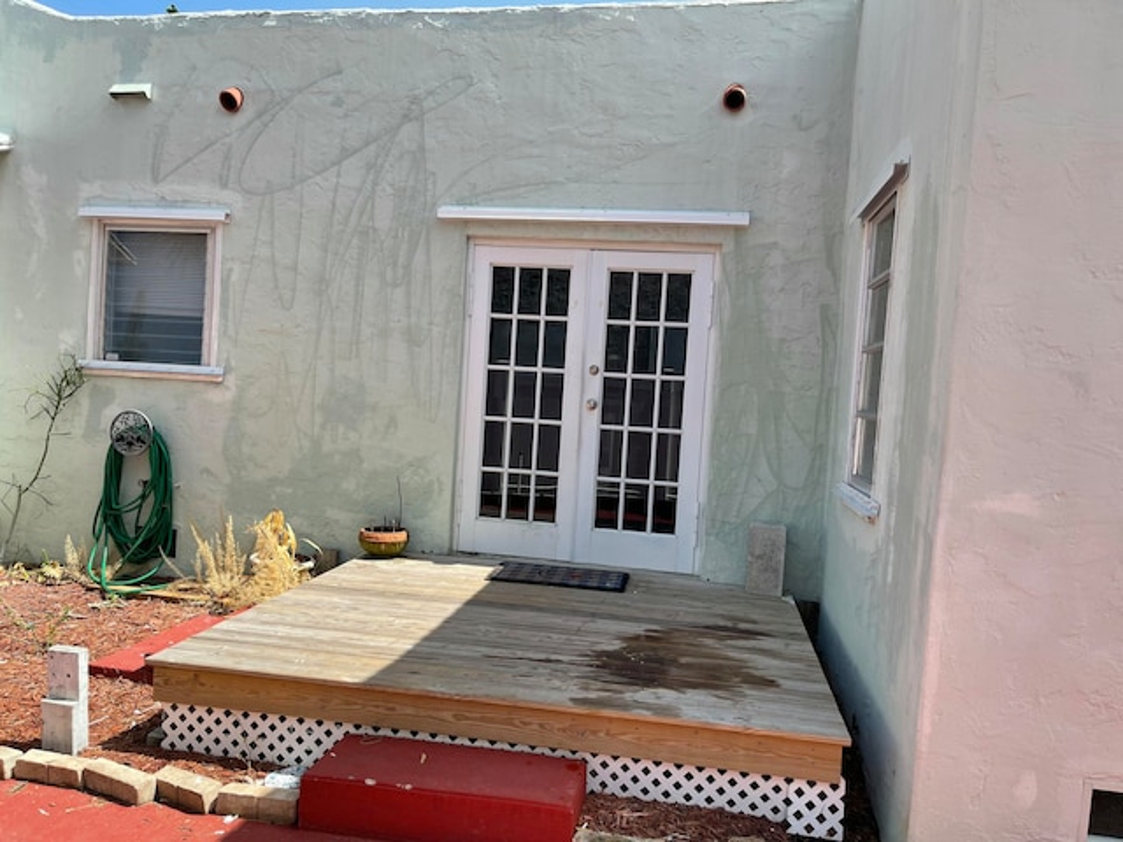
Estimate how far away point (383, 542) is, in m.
5.20
